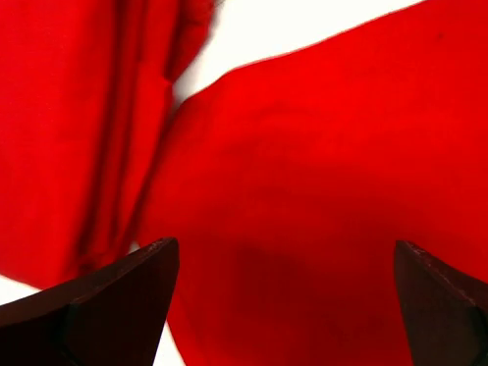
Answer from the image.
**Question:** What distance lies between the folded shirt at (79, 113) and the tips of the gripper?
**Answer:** 11.0cm

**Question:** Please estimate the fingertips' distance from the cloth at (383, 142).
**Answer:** 8.9cm

